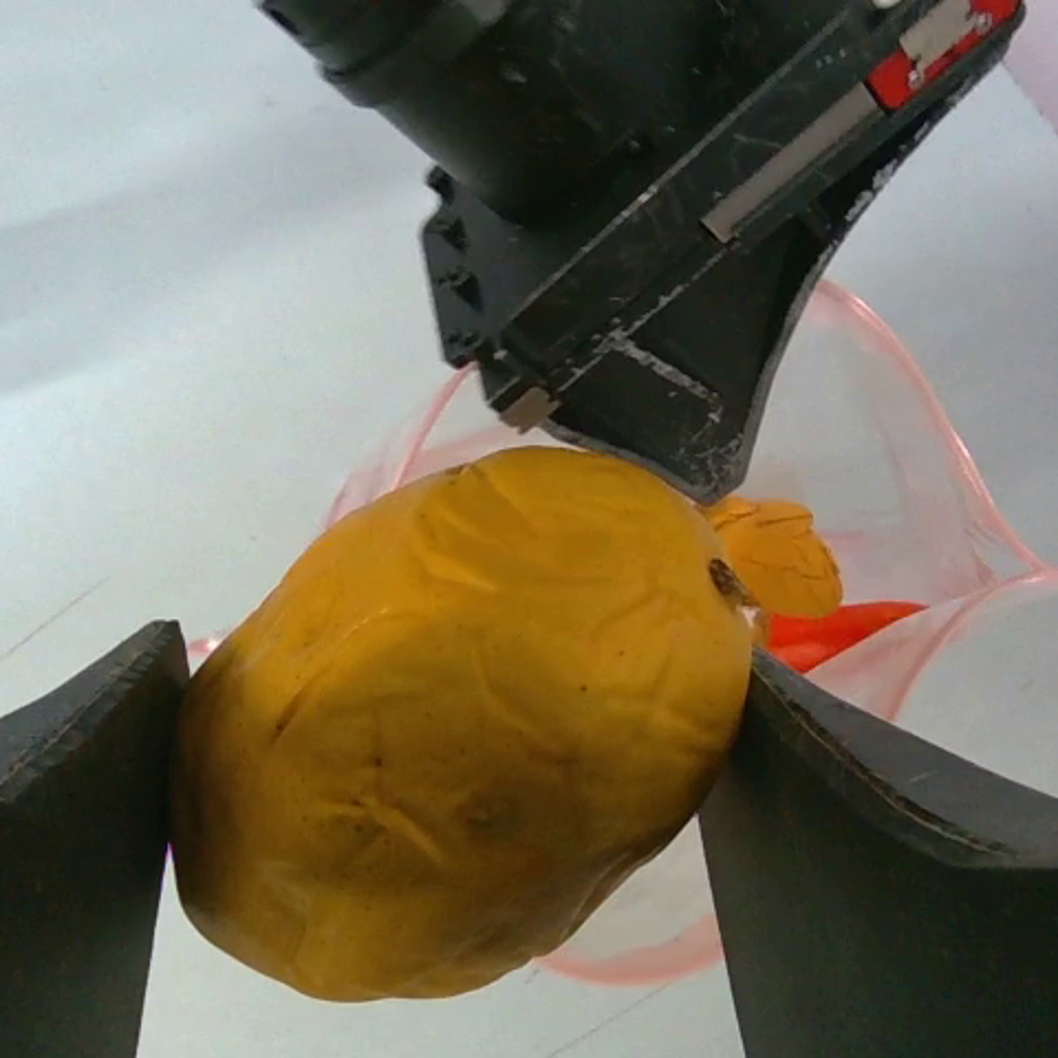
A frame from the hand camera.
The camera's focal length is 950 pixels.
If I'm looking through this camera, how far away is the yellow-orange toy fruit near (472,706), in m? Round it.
0.10 m

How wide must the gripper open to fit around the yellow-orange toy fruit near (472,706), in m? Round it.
0.05 m

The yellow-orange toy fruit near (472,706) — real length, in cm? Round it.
8 cm

